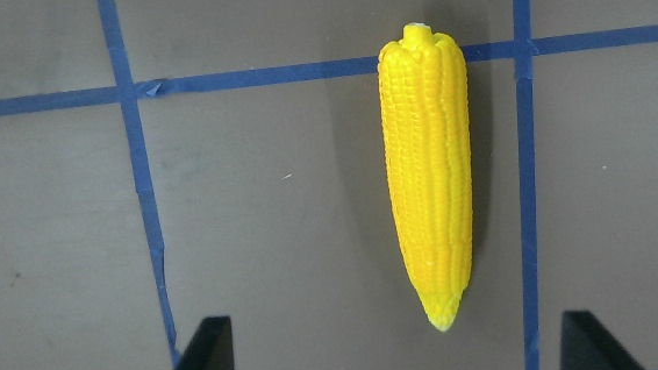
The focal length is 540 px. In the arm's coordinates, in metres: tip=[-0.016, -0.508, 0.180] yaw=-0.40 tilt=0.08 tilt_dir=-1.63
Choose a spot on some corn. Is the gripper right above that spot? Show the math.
Corn: at (422, 69)
Spot straight below the gripper: (367, 174)
Offset right in the image ≈ 0.028 m
Offset up in the image ≈ 0.068 m
Image right, in the arm's axes = (cos(yaw), sin(yaw)) = (cos(-0.40), sin(-0.40)) = (0.921, -0.389)
Image up, in the arm's axes = (-sin(yaw), cos(yaw)) = (0.389, 0.921)
Move = offset right · image right + offset up · image up = 0.028 · (0.921, -0.389) + 0.068 · (0.389, 0.921) = (0.052, 0.052) m
Target = tip + move = (-0.016, -0.508) + (0.052, 0.052) = (0.036, -0.456) m
Length of the move = √(0.052² + 0.052²) = 0.074 m
Lined up (within 0.02 m)? 0.074 ≥ 0.02, so no
